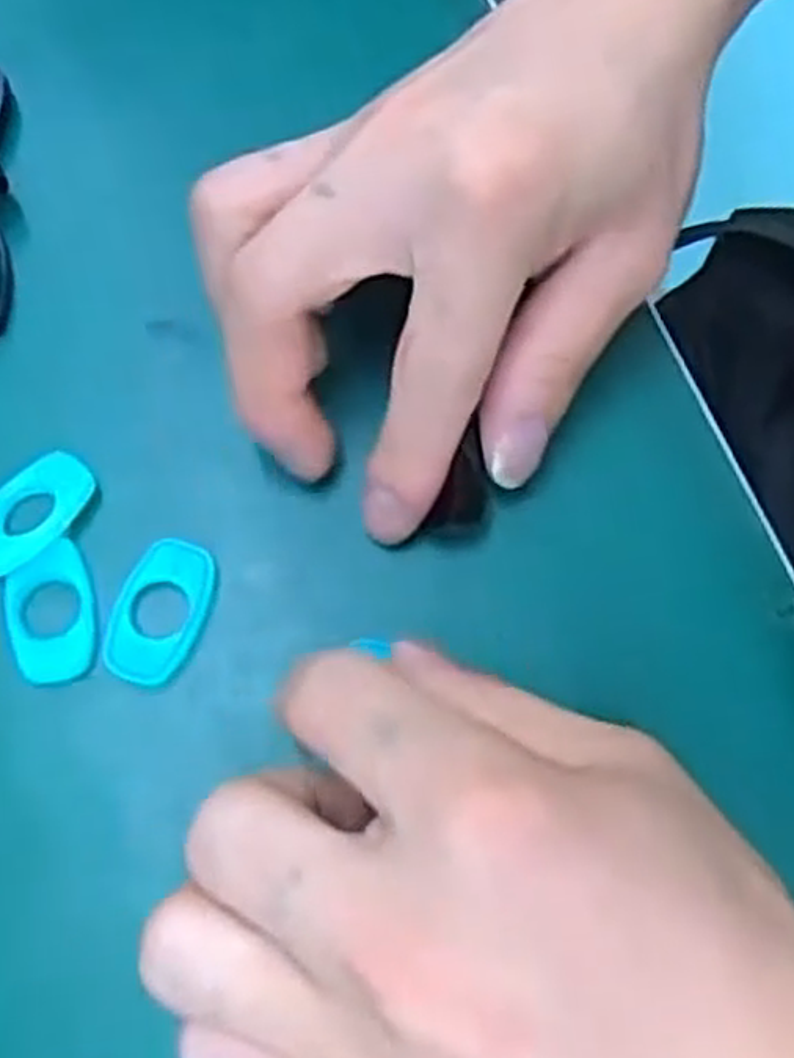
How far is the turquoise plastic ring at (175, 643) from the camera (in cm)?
25.0
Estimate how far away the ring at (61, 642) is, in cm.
24.7
